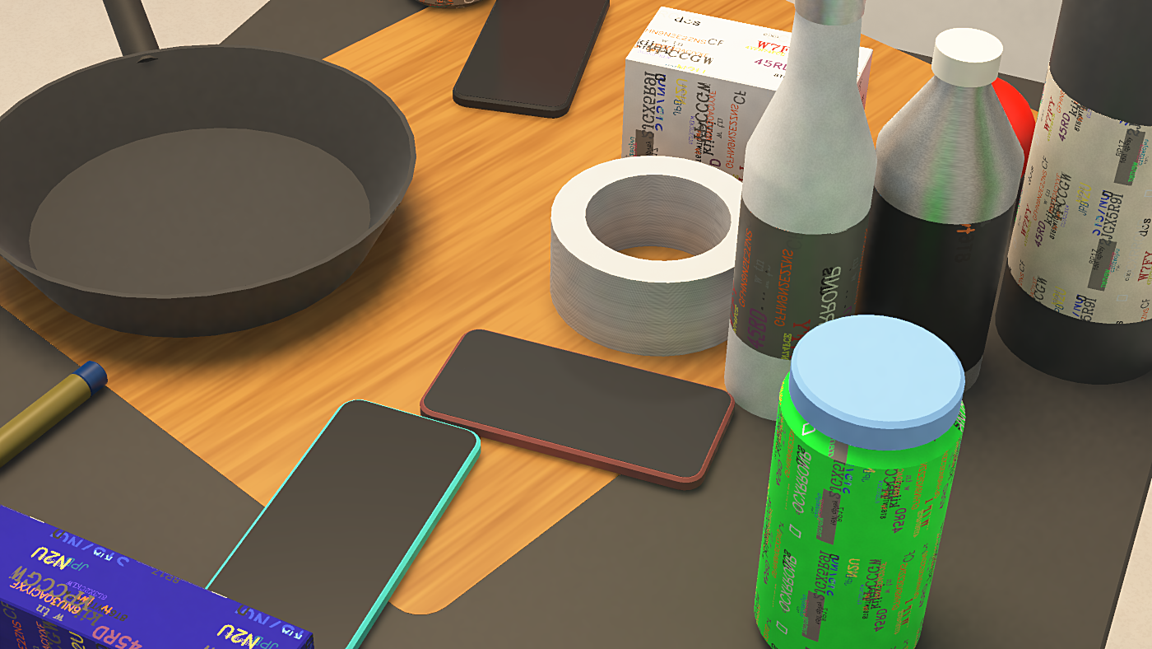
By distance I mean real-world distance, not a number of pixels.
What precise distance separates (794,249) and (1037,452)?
0.166 m

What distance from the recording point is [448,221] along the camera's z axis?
102.1cm

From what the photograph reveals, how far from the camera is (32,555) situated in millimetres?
769

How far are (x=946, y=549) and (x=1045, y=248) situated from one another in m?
0.164

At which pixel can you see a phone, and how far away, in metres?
[349, 521], 0.829 metres

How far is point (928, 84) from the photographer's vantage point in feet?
2.746

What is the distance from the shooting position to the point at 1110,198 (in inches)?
33.69

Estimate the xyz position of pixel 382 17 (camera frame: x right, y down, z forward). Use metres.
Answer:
(-0.127, -0.200, 1.193)

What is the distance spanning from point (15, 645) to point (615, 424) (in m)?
0.293

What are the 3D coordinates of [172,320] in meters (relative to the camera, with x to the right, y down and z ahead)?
(-0.203, -0.002, 0.918)

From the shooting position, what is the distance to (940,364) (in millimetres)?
707

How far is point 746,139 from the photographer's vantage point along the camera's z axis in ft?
3.323

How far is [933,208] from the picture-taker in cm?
83.8

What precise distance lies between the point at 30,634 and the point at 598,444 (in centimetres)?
27.3

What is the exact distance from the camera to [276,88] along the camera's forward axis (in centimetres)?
107.5

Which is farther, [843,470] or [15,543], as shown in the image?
[15,543]

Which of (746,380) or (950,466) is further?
(746,380)

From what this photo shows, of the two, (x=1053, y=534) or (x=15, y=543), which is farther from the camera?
(x=1053, y=534)
